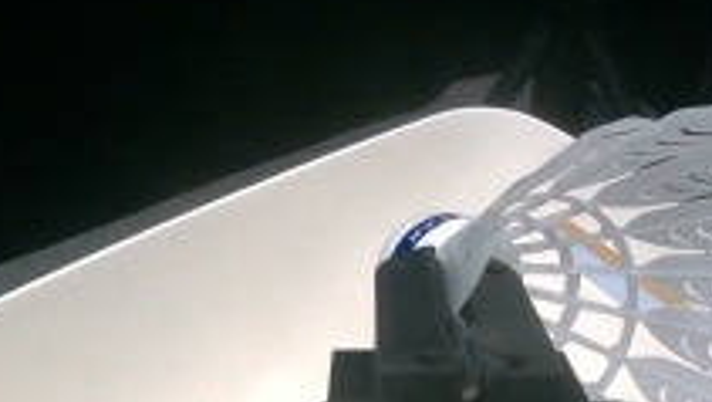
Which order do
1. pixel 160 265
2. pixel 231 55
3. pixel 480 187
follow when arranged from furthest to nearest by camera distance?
1. pixel 231 55
2. pixel 480 187
3. pixel 160 265

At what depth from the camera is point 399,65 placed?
1.48 metres

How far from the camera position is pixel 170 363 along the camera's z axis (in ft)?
0.98

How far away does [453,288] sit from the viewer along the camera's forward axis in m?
0.11

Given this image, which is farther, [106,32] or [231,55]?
[231,55]

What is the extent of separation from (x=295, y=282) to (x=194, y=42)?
1.00 m

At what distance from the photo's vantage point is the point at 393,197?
12.69 inches

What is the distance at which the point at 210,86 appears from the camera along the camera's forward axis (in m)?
1.30

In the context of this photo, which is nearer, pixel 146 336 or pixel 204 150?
pixel 146 336

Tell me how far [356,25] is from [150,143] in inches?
16.82

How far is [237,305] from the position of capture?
0.30 metres

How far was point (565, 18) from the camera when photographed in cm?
140.3

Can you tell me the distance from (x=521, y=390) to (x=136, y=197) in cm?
133.0

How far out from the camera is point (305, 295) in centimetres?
32.3

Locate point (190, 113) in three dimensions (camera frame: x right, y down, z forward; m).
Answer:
(-0.288, -0.150, 1.304)

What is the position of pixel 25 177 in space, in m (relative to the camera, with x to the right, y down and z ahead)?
(-0.538, -0.037, 1.210)

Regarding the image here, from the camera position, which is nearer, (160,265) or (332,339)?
(160,265)

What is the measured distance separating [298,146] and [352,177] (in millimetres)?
1165

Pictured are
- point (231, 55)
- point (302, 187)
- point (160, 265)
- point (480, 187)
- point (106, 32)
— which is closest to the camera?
point (160, 265)

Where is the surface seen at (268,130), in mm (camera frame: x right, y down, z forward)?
(-164, -130, 1404)

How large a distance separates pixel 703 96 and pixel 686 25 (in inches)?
5.89

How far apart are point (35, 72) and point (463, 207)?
974 mm

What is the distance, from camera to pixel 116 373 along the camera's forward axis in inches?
11.19
